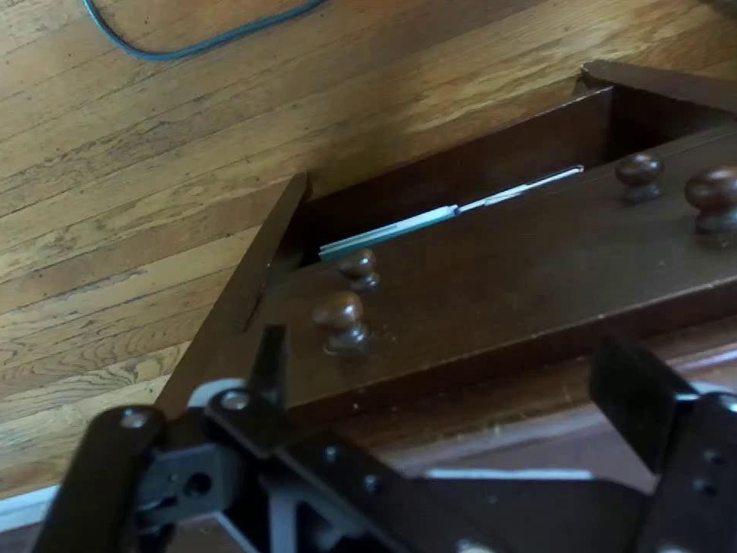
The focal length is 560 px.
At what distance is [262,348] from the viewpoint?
0.447 feet

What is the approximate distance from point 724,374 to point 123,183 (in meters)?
0.878

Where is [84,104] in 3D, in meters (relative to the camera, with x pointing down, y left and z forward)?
(-0.262, 0.430, 0.829)

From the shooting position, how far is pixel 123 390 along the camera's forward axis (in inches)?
41.44

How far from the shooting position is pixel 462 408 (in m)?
0.203

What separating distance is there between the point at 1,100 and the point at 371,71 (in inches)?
22.36

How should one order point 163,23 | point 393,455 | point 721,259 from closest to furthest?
point 393,455, point 721,259, point 163,23

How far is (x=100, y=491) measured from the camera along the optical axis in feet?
0.282

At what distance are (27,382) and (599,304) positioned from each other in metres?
1.126

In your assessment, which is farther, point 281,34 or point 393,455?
point 281,34

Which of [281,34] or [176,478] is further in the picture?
[281,34]

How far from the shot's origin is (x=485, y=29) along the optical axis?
0.777 metres

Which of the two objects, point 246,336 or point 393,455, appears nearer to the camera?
point 393,455

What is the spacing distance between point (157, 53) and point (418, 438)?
78.0 centimetres

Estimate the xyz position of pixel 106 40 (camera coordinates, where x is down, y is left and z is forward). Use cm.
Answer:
(-34.1, 37.8, 79.1)

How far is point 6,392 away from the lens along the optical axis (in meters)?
1.065

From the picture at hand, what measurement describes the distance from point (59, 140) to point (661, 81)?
819 millimetres

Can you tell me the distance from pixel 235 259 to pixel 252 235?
0.054 meters

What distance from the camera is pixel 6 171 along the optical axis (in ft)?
2.880

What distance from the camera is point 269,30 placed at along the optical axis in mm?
782

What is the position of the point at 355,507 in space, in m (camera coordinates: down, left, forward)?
(0.033, 0.002, 0.080)

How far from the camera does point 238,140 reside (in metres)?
0.846

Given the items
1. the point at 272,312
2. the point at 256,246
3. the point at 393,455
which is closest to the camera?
the point at 393,455
